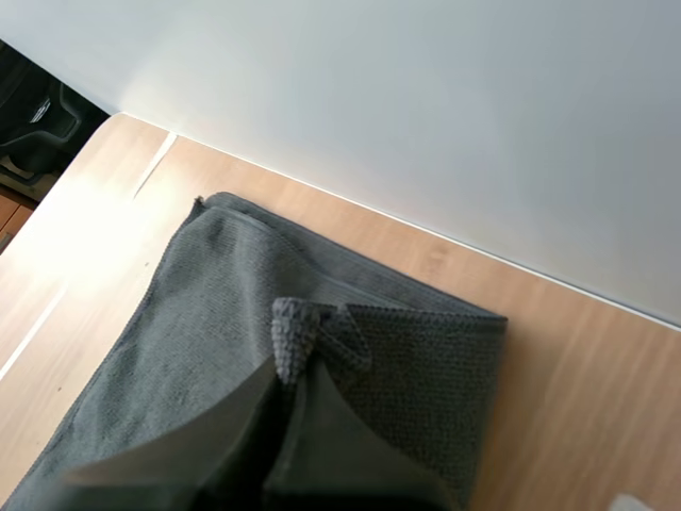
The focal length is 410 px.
For this image, is the camera closer to the surface at (x=463, y=465) or not, when compared with the towel located at (x=159, y=351)? Return JSON. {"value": true}
Distance of the surface at (x=39, y=279) from the lens? [centimeters] Return JSON. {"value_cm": 44.8}
The surface at (x=96, y=265) is further than the surface at (x=246, y=51) by how much? [centimeters] Return JSON. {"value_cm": 25.5}
I need to know: is the surface at (x=487, y=200) over 9.7 cm from the camera? Return JSON. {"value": true}
depth of the surface at (x=283, y=92)
[centimeters] Return JSON. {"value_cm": 15.2}
I'd like the distance from the camera to the surface at (x=305, y=208). [centimeters] Return JSON. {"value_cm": 27.2}
